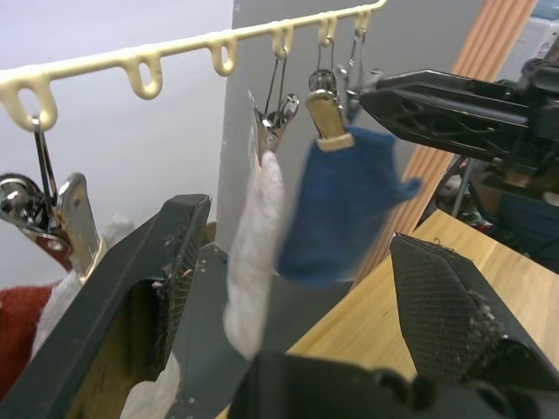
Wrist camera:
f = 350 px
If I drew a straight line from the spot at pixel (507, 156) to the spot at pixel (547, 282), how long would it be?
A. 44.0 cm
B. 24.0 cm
A
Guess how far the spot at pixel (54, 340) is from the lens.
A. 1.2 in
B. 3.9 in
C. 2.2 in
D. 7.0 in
C
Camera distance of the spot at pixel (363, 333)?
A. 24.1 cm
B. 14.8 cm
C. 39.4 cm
C
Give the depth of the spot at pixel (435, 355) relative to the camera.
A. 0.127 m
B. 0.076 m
B
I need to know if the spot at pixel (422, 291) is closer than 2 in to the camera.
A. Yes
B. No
B
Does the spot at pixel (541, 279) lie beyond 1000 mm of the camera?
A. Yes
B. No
B
